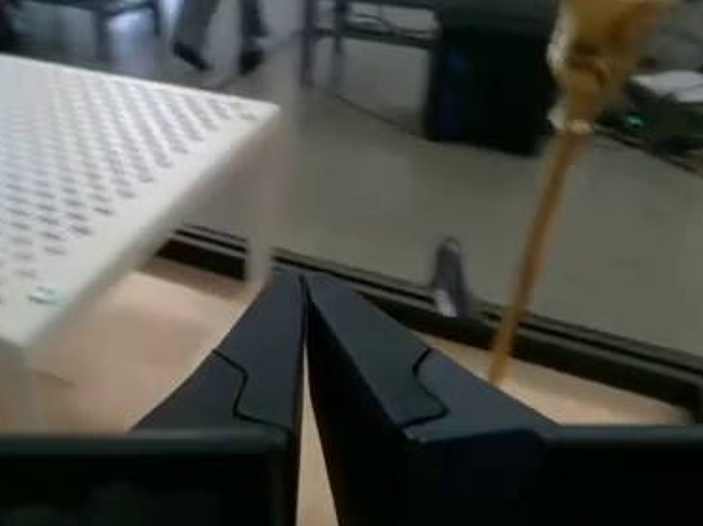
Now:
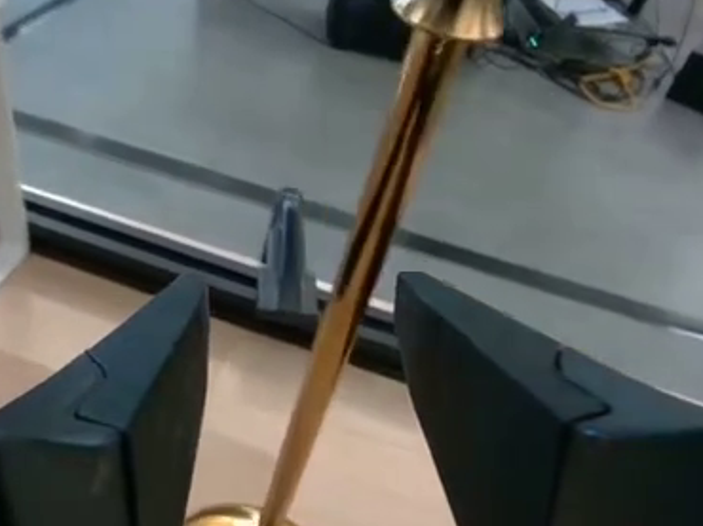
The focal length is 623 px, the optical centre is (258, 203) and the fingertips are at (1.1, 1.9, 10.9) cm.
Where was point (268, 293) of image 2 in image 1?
[445, 306]
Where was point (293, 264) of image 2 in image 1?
[462, 286]
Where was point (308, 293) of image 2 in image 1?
[475, 304]
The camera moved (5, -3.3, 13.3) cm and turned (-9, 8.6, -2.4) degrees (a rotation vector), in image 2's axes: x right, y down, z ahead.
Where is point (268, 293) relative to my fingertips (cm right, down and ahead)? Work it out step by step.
Same point in image 1: (445, 306)
Lens distortion: small
Without the rotation = (445, 306) rotated by (9, -8.6, 2.4) degrees = (343, 211)
Shift in y = 211 − 293 = -82 px
Pixels from centre = 211 − 203 = 8 px
Depth = (focal length × move down − pixels from centre × move ahead) / shift = (623 × (-3.3) − 8 × 13.3) / (-82) = (-2055.9 − 106.4) / (-82) = -2162.3 / (-82) = 26.4 cm
Right of the camera = (x − centre x) × depth / focal length = (268 − 258) × 26.4 / 623 = 0.4 cm
Down from the camera = (y − centre y) × depth / focal length = (293 − 203) × 26.4 / 623 = 3.8 cm
Offset = (right, down, depth) − fingertips = (0.4, 3.8, 26.4) − (1.1, 1.9, 10.9) = (-0.7, 1.9, 15.5) cm
If I closed now, would that point be between the fingertips? no
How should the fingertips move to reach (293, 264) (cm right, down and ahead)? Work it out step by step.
Same point in image 1: (462, 286)
Lens distortion: small
Without the rotation = (462, 286) rotated by (9, -8.6, 2.4) degrees = (360, 192)
Shift in y = 192 − 264 = -72 px
Pixels from centre = 192 − 203 = -11 px
Depth = (focal length × move down − pixels from centre × move ahead) / shift = (623 × (-3.3) − (-11) × 13.3) / (-72) = (-2055.9 − (-146.3)) / (-72) = -1909.6 / (-72) = 26.5 cm
Right of the camera = (x − centre x) × depth / focal length = (293 − 258) × 26.5 / 623 = 1.5 cm
Down from the camera = (y − centre y) × depth / focal length = (264 − 203) × 26.5 / 623 = 2.6 cm
Offset = (right, down, depth) − fingertips = (1.5, 2.6, 26.5) − (1.1, 1.9, 10.9) = (0.4, 0.7, 15.6) cm
If I closed now, would that point be between the fingertips? no
